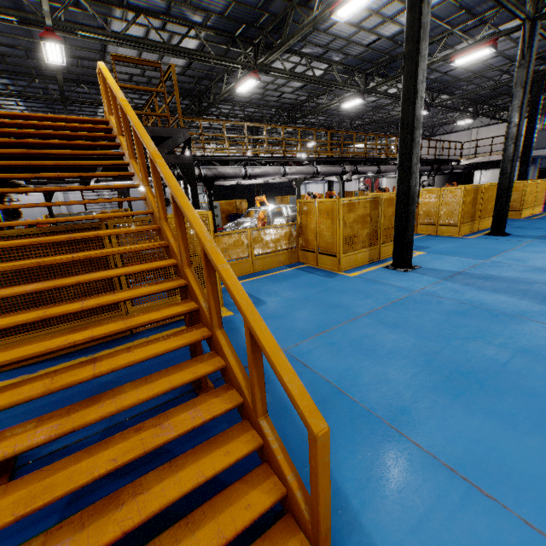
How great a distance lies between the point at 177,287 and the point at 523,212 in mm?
22315

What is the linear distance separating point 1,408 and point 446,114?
3461 cm

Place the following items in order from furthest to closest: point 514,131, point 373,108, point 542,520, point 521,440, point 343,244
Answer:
point 373,108, point 514,131, point 343,244, point 521,440, point 542,520

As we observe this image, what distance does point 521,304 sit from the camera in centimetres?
559

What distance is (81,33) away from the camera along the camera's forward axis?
901cm

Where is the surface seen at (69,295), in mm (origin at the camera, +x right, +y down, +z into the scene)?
(-3598, 400, 4828)

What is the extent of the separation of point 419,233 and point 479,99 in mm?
19109

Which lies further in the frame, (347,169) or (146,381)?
(347,169)

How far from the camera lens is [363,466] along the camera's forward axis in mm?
2564

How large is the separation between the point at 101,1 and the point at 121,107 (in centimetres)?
864

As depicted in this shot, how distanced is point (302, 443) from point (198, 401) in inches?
48.7

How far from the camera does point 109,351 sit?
491 cm

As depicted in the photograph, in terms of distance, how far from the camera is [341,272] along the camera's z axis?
28.1ft

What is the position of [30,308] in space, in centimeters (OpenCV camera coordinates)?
(-405, 59, 456)

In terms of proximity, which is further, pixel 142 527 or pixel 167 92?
pixel 167 92

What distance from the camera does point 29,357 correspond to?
87.4 inches

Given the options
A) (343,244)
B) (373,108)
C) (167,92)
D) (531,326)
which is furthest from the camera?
(373,108)

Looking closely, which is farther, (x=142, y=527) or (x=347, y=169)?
(x=347, y=169)

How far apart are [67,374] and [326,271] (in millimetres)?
7404

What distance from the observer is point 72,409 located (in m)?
2.13

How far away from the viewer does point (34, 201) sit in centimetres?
2612

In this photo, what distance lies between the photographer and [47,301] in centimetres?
479

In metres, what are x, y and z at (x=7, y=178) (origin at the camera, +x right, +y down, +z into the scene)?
(-3.58, -1.27, 3.68)
